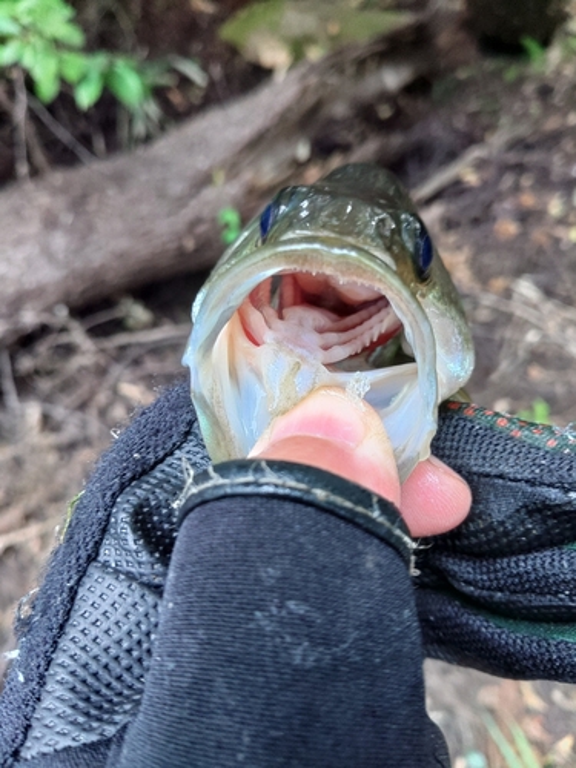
The longest visible dimension of the glove cuff at pixel (300,490) is 32 mm.
